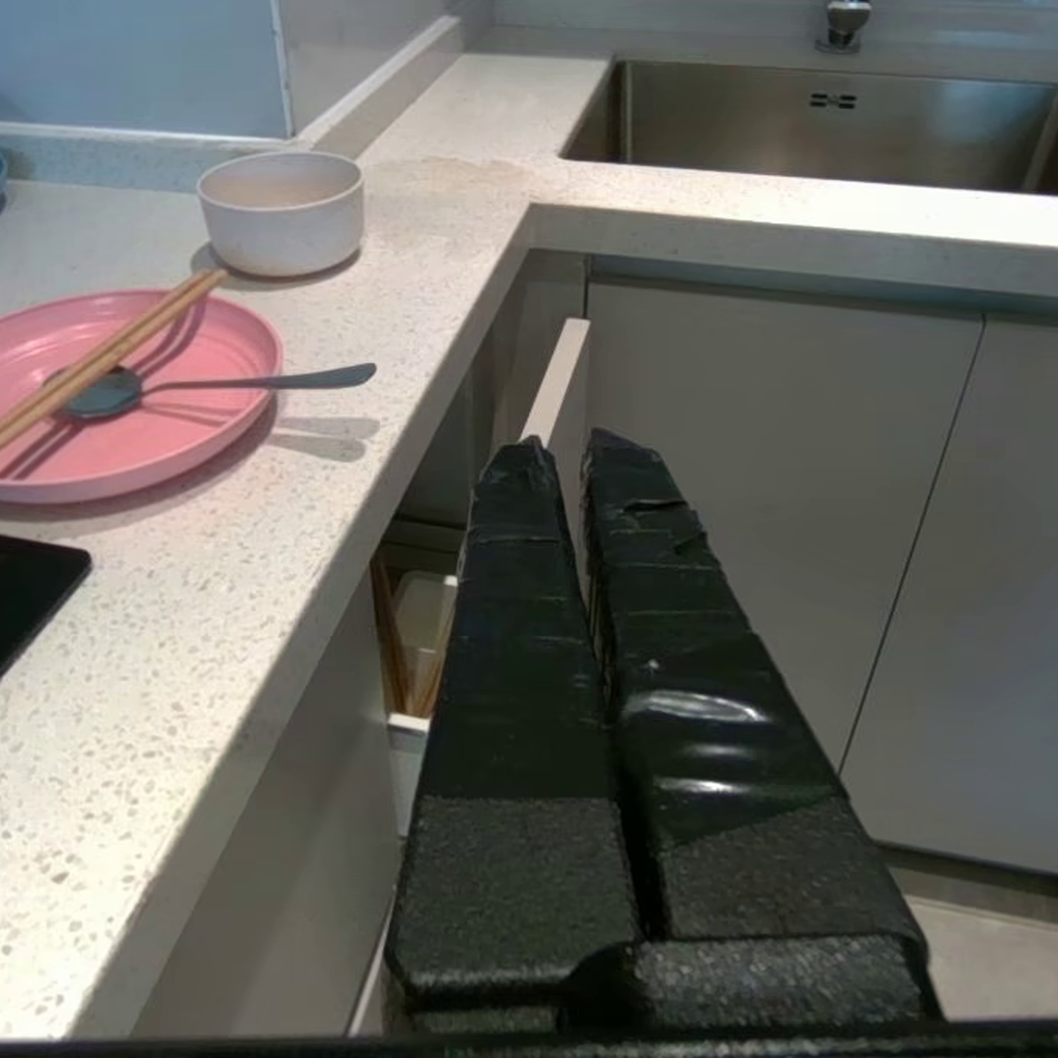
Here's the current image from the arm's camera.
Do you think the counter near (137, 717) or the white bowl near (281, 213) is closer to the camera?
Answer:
counter
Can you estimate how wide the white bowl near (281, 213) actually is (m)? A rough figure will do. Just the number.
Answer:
0.10
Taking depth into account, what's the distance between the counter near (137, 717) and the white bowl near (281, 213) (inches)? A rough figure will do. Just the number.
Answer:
15
